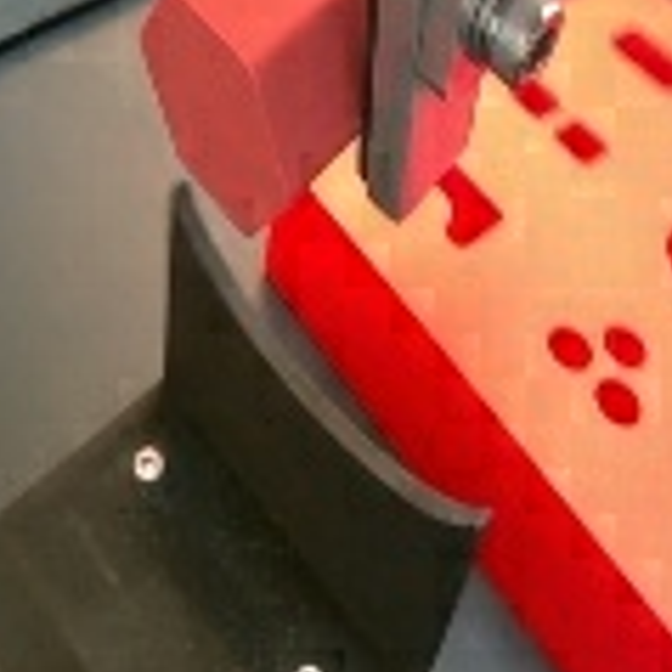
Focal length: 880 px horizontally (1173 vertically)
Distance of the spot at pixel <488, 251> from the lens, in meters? approx. 0.315 meters
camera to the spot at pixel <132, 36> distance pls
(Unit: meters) approx. 0.427 meters
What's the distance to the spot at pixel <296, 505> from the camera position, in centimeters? approx. 28.1 centimeters
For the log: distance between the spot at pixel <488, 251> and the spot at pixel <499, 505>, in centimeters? approx. 6.8 centimeters
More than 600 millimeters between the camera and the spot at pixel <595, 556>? no
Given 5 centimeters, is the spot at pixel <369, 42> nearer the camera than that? no
